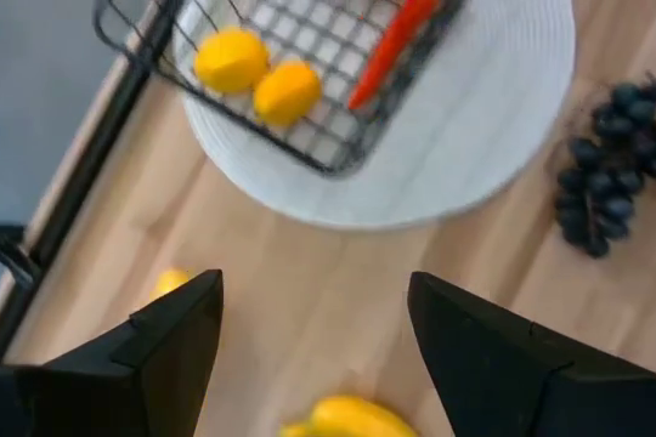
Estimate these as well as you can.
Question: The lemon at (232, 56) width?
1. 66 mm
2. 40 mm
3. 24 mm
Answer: 1.

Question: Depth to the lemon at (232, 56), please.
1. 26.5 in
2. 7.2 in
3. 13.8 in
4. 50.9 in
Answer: 3.

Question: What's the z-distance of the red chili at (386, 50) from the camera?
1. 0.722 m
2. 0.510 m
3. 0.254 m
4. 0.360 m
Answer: 4.

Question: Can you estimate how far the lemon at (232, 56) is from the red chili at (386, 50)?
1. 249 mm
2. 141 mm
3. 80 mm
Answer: 2.

